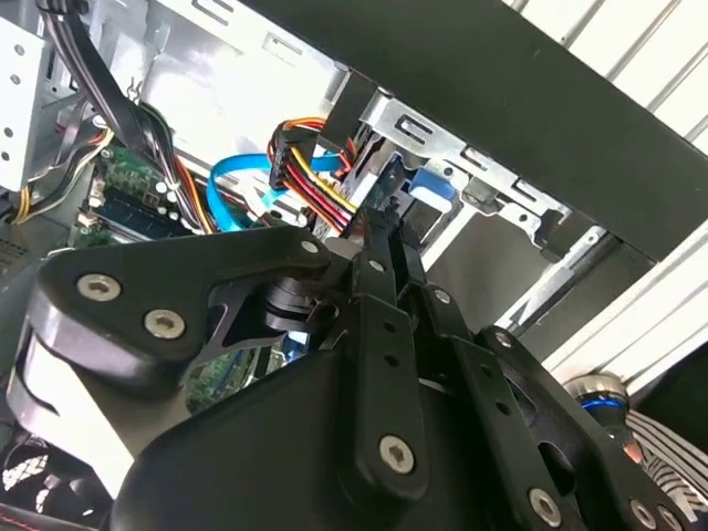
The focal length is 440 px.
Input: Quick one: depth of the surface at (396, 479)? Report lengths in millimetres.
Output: 62 millimetres
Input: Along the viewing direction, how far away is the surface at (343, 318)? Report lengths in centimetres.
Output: 10.2 centimetres
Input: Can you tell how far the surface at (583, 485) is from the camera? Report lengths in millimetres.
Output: 91 millimetres
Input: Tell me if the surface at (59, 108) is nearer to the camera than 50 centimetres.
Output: yes
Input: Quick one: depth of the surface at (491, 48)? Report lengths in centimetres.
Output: 12.3 centimetres
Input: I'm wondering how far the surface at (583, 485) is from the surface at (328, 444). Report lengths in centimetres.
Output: 5.9 centimetres
